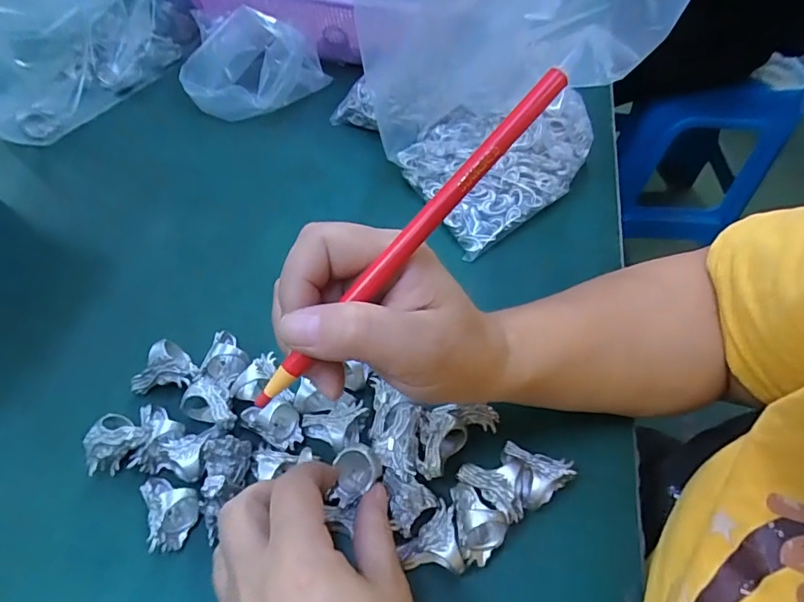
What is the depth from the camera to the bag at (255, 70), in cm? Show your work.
Edge pixels: (191, 99), (305, 37)
Physical size across the view ~ 12.2 cm
Size in the image = sqrt((305 - 191)**2 + (99 - 37)**2) = 130 px
Focal length ~ 480 px
Depth = focal length * physical size / size in the image = 480 * 12.2 / 130 = 45.0 cm
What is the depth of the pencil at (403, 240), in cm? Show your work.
Edge pixels: (564, 73), (258, 407)
Physical size across the view ~ 17.4 cm
Size in the image = sqrt((564 - 258)**2 + (407 - 73)**2) = 453 px
Depth = focal length * physical size / size in the image = 480 * 17.4 / 453 = 18.4 cm
